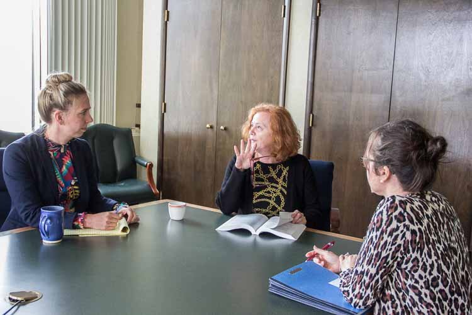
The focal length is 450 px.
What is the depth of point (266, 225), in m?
1.751
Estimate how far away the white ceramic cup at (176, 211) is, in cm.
182.6
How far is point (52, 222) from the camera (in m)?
1.428
